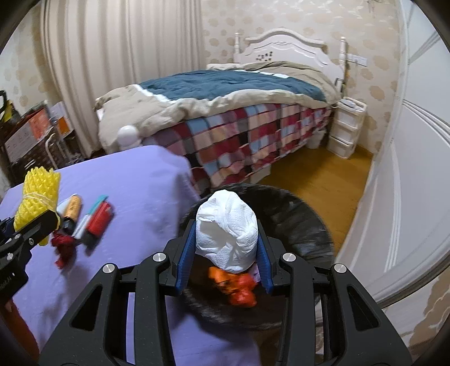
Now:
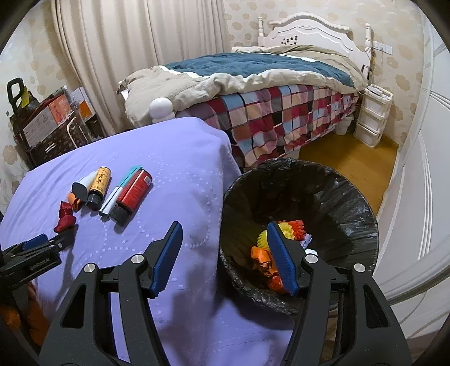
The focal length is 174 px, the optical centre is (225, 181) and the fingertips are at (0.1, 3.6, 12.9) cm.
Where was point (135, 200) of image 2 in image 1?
[100, 228]
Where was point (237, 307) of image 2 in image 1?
[198, 321]
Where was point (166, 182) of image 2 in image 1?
[126, 211]
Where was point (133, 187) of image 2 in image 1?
[98, 216]
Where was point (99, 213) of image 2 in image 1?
[72, 238]
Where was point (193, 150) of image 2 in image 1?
[151, 181]
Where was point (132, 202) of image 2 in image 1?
[98, 229]
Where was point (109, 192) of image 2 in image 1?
[80, 219]
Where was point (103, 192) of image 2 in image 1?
[76, 218]
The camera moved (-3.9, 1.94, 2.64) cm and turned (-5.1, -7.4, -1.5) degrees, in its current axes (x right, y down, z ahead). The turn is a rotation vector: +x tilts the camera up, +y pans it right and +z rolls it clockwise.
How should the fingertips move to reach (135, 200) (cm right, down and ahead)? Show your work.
Match in image 1: (100, 228)
Lens distortion: too large to triangulate
Depth ≈ 17.7 cm
Right of the camera ≈ -10.1 cm
Down from the camera ≈ 2.1 cm
From the fingertips = (right, down, depth) - fingertips = (-10.1, 2.1, 17.7) - (0.1, 3.6, 12.9) = (-10.2, -1.5, 4.8) cm
Would closing now pinch that exact spot? no
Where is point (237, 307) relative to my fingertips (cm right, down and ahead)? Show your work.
Match in image 1: (198, 321)
Lens distortion: too large to triangulate
Depth ≈ 21.0 cm
Right of the camera ≈ 1.8 cm
Down from the camera ≈ 18.7 cm
From the fingertips = (right, down, depth) - fingertips = (1.8, 18.7, 21.0) - (0.1, 3.6, 12.9) = (1.7, 15.1, 8.1) cm
Would closing now pinch that exact spot? no
